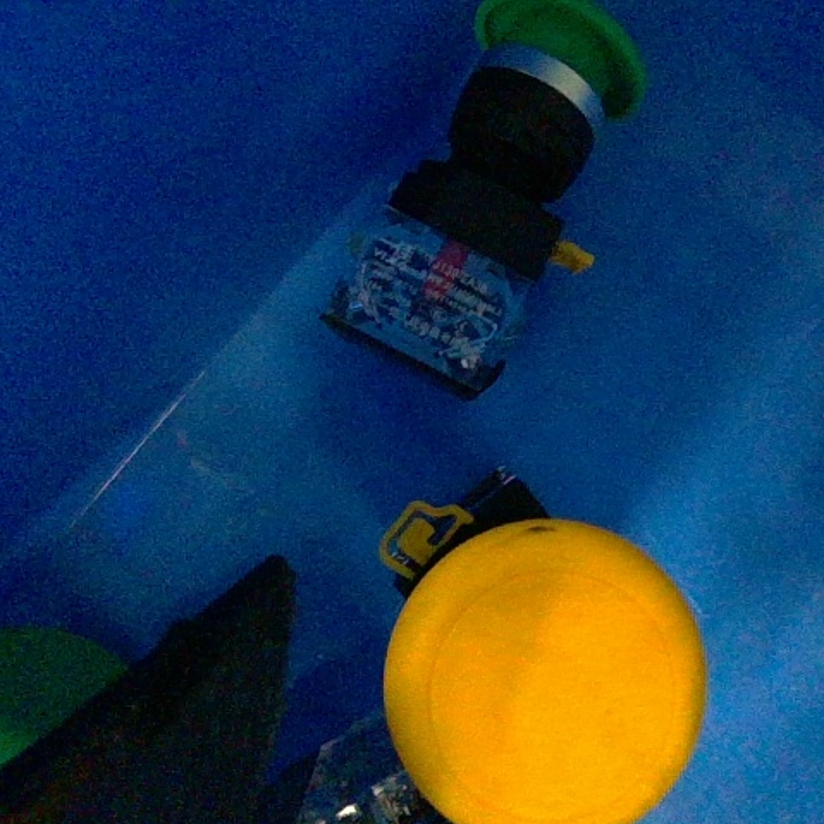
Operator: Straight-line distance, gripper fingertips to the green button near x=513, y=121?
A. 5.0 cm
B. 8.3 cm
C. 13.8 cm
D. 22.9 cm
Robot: B
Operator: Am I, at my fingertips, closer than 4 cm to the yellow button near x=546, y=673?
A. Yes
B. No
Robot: A
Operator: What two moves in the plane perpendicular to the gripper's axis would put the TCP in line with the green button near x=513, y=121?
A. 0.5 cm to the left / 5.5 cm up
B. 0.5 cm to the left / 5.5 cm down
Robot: A
